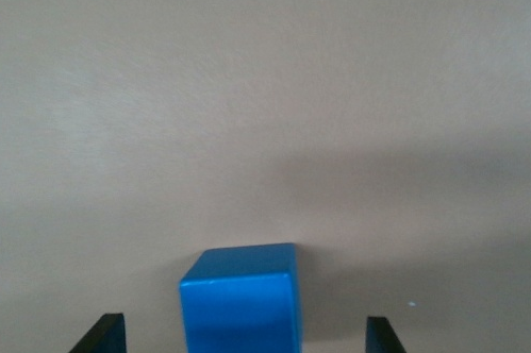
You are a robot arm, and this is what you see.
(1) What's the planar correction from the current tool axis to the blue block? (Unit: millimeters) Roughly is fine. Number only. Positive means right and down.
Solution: (-5, -5)
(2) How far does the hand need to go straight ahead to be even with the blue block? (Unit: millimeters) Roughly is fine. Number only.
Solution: 13
